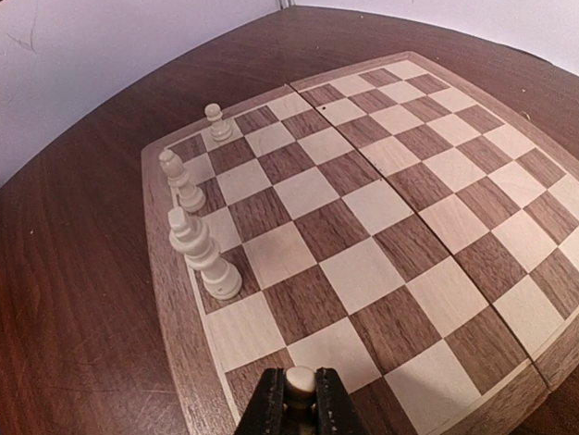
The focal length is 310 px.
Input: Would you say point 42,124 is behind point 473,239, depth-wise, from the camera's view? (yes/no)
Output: yes
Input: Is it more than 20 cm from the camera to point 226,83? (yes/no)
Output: yes
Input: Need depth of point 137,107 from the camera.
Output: approx. 36.9 cm
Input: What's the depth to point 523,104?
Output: approx. 24.1 cm
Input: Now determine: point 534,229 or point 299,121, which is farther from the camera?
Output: point 299,121
